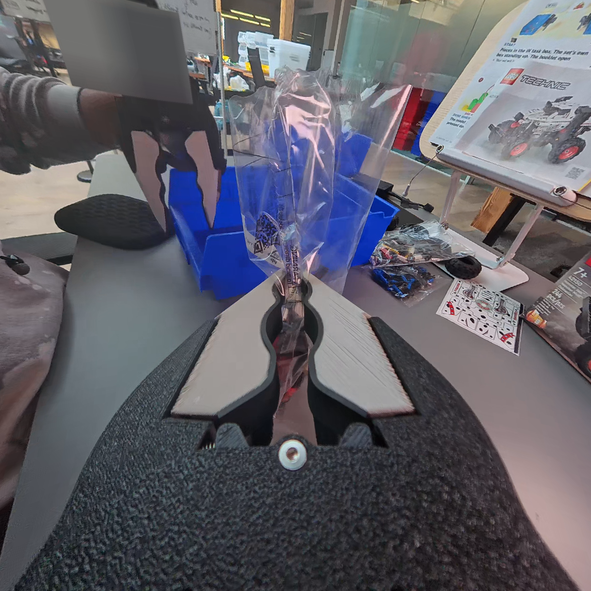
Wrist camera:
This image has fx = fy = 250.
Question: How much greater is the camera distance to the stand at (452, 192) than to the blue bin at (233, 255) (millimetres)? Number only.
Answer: 205

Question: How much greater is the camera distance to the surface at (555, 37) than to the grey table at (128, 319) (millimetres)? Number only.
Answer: 58

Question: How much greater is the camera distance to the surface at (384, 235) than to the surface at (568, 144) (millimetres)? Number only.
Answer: 168

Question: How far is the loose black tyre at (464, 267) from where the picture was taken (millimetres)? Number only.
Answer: 415

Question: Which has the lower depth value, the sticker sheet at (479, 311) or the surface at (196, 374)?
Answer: surface at (196, 374)

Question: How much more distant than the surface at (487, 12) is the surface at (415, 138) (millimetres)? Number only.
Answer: 1259

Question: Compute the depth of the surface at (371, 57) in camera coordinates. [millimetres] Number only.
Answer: 4555

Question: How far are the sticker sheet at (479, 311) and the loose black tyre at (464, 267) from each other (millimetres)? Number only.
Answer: 83

